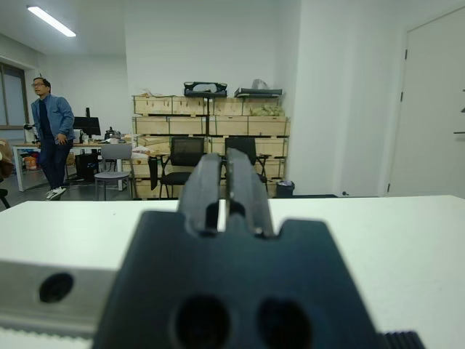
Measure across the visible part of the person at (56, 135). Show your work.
Actual span ≈ 46.5 cm
Edge pixels: (39, 139), (73, 133)
Span in pixels = √((73 - 39)² + (139 - 133)²) = 35 px
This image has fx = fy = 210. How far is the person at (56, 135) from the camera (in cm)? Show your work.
Depth = focal length · actual span / span in pixels = 210 · 46.5 / 35 = 279.0 cm
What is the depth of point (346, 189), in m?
2.836
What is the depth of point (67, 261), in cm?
36.7
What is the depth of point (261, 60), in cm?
321.7
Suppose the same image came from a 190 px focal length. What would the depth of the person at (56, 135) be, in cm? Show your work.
Depth = focal length · actual span / span in pixels = 190 · 46.5 / 35 = 252.4 cm
